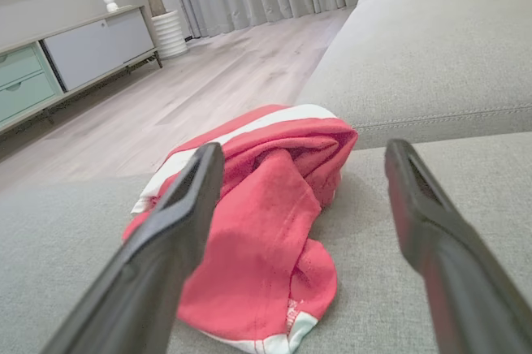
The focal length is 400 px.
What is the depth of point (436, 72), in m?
0.594
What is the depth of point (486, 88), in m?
0.533
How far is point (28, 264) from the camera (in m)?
0.357
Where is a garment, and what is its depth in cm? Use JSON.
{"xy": [260, 289], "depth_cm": 23.9}
